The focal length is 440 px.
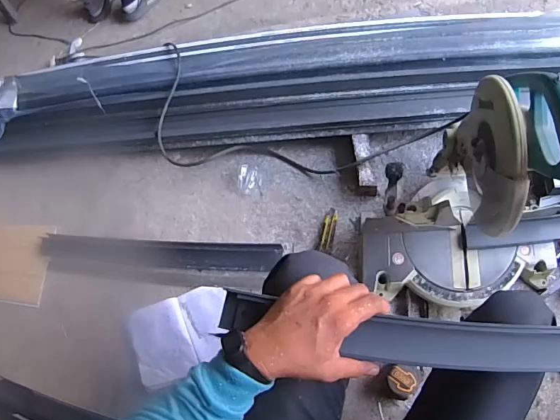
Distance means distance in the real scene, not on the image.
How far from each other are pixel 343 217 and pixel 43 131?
37.34 inches

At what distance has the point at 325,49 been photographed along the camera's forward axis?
112.3 cm

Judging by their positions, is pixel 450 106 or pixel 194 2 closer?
pixel 450 106

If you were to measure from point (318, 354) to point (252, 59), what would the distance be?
3.093 feet

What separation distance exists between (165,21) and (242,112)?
25.34 inches

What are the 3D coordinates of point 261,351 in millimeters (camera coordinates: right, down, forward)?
(-16, 145, 429)

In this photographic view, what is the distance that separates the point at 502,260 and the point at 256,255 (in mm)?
565

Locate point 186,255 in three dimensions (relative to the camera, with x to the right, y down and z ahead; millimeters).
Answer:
(-228, 115, 1064)

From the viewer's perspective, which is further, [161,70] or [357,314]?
[161,70]

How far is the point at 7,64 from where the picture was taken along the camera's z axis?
156.6cm

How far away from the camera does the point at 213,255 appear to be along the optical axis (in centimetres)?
105.4

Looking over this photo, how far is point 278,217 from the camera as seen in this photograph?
3.543 ft

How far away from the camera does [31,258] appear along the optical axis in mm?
1102

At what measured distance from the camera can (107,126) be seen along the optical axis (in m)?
1.212

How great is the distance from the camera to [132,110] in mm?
1224

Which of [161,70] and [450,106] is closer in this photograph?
[450,106]

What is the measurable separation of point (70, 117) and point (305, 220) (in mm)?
781

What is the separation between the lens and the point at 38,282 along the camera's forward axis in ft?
3.528

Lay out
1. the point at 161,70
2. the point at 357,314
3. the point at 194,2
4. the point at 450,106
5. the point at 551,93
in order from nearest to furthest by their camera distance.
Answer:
1. the point at 357,314
2. the point at 551,93
3. the point at 450,106
4. the point at 161,70
5. the point at 194,2

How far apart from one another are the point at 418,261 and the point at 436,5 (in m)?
0.929

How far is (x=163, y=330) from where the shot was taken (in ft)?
3.179

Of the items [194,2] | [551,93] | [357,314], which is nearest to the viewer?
[357,314]

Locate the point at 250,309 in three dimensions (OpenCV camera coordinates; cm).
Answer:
(-3.3, 11.8, 50.5)
